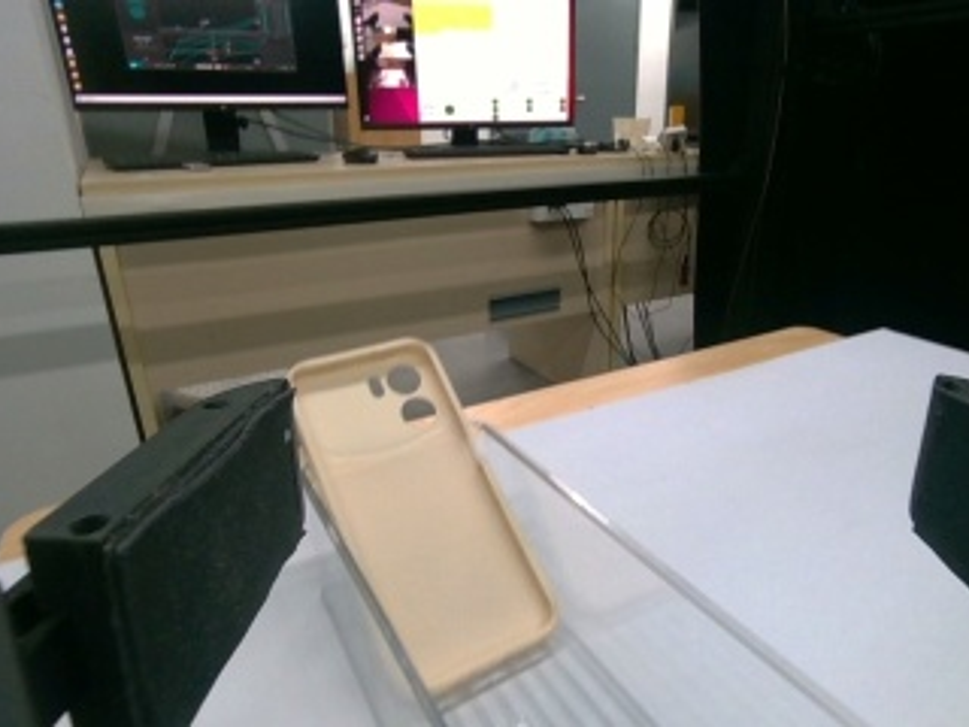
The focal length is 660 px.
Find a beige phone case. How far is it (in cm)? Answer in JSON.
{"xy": [401, 480], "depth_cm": 32.0}
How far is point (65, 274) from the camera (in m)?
1.170
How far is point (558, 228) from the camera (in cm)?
168.9
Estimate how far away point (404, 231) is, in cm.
148.7
